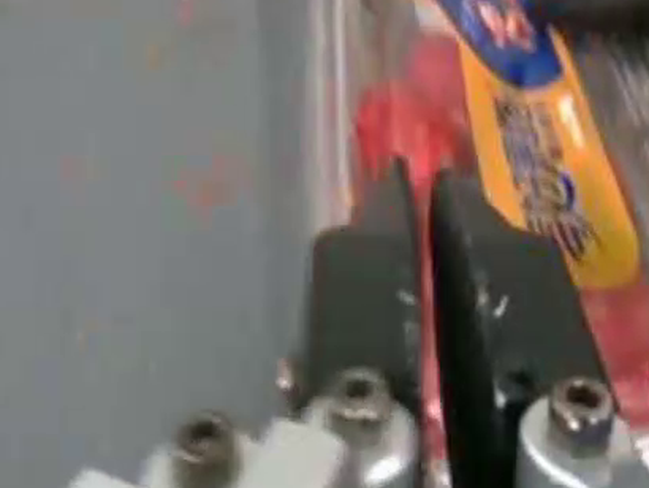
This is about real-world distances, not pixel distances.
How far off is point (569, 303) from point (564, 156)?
89 mm

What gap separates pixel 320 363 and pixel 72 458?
0.302ft

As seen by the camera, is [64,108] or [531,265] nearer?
[531,265]

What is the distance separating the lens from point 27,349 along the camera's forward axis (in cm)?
18.5

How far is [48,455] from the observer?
173mm

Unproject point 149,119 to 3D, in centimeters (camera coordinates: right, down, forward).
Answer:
(-4.9, -2.7, 22.1)

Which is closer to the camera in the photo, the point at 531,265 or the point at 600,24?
the point at 531,265

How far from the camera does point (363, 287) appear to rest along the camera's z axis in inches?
4.52

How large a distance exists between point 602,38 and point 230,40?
11.0cm

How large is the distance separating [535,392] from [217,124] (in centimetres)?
14.2

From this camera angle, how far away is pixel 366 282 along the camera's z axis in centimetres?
11.5

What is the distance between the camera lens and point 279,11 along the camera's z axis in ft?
0.81

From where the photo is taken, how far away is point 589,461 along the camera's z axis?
0.09 meters

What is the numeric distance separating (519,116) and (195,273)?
8.8 cm

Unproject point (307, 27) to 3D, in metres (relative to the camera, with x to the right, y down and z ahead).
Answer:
(-0.005, -0.051, 0.243)

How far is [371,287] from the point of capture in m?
0.12

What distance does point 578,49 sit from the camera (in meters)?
0.20

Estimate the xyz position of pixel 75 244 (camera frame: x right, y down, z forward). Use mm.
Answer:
(-63, 0, 200)

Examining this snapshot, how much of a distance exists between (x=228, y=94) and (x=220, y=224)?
0.04 m

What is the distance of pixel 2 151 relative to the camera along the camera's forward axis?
8.39 inches
